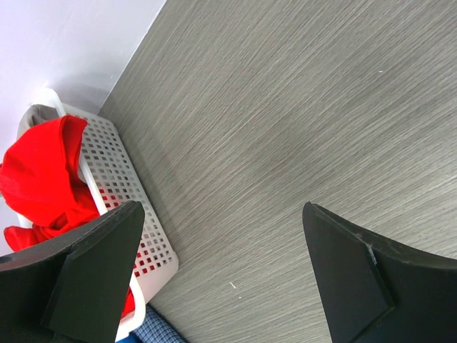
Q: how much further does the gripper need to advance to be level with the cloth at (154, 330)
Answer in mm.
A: Only counting the approach direction, the cloth at (154, 330) is forward of the fingertip plane by 9 millimeters.
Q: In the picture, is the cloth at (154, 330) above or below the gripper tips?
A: In the picture, the cloth at (154, 330) is below the gripper tips.
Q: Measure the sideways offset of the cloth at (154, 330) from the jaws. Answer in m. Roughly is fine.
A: In the left-right direction, the cloth at (154, 330) is displaced from the claw by 0.11 meters left.
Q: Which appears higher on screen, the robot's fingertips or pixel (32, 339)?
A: In the photo, the robot's fingertips appear higher than pixel (32, 339).
